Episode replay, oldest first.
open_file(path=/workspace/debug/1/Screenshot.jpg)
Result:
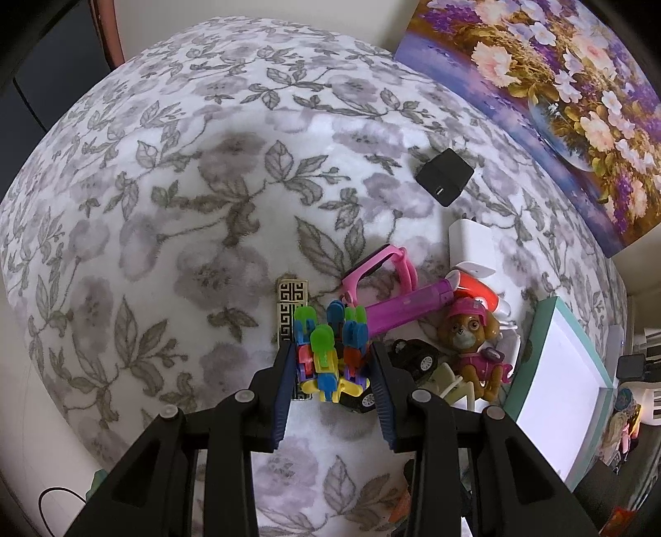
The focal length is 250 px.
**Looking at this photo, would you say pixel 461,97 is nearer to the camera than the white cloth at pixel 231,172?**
No.

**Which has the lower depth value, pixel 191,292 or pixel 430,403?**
Pixel 430,403 is the nearer one.

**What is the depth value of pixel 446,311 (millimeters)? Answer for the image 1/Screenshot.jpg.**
Depth: 189 millimetres.

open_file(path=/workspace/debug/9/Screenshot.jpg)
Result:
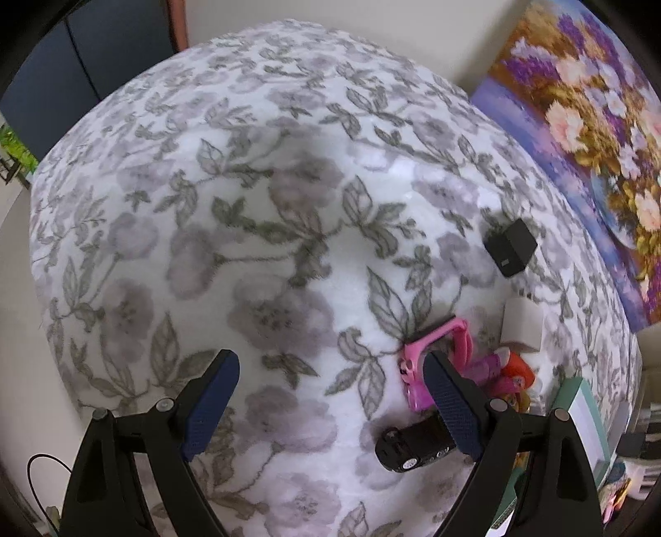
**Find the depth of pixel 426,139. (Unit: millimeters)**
Its depth is about 243 millimetres.

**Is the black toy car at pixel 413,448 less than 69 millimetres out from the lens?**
No.

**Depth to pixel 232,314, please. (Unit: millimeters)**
It's 169 millimetres away.

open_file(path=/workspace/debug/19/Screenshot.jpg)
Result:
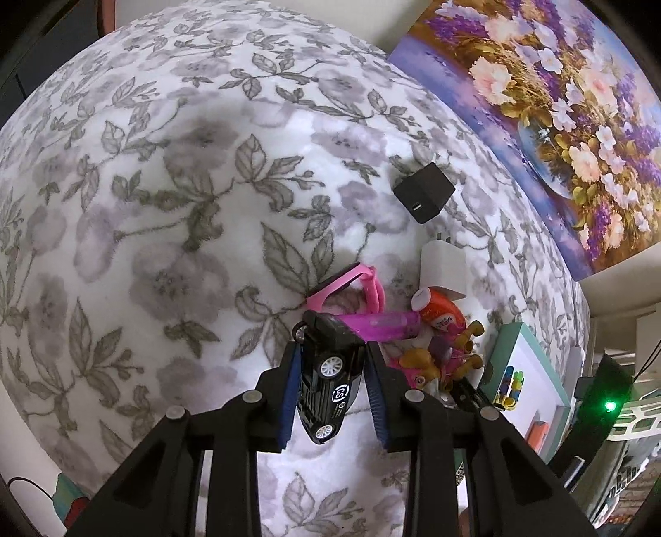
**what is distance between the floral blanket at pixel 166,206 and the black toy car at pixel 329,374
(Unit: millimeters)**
160 millimetres or so.

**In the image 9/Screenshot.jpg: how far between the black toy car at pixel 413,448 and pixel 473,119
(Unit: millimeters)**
approx 411 millimetres

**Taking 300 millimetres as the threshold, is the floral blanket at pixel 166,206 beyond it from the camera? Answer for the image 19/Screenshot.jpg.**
No.

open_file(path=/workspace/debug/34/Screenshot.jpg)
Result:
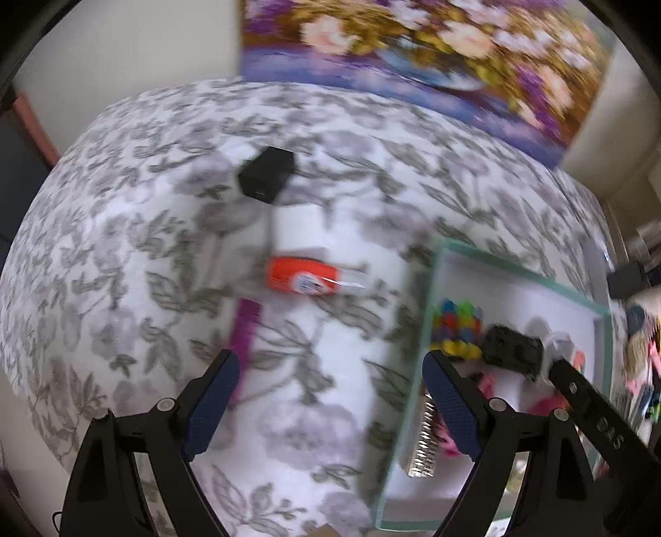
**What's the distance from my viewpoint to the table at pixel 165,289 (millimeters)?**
About 195 millimetres from the camera.

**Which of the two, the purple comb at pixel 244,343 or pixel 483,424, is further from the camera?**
The purple comb at pixel 244,343 lies farther out.

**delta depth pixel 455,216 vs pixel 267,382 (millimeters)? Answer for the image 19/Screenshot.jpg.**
by 155 millimetres

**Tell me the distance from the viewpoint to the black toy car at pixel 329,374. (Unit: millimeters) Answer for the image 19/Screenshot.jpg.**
About 108 millimetres.

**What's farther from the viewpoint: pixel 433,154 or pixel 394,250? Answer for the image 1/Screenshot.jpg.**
It would be pixel 433,154.

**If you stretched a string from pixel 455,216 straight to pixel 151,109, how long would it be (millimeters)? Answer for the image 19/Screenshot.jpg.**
Estimated: 331 millimetres.

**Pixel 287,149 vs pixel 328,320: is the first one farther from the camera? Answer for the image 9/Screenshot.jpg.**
Yes.

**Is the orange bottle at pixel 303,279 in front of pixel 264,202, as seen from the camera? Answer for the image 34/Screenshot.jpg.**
Yes.

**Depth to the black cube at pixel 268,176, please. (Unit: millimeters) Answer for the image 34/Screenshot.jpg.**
206 millimetres or so.

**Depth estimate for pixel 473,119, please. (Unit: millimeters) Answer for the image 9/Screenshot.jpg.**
About 275 millimetres.

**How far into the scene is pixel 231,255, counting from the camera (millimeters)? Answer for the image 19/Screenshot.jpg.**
That's 163 millimetres.

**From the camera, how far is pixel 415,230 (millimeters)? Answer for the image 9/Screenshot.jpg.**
Close to 205 millimetres.

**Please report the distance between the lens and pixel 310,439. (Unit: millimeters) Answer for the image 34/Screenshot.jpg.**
Roughly 161 millimetres.

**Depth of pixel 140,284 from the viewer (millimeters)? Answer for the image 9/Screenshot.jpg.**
165 millimetres, roughly.

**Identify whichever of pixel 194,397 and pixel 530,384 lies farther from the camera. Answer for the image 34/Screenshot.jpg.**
Looks like pixel 530,384.

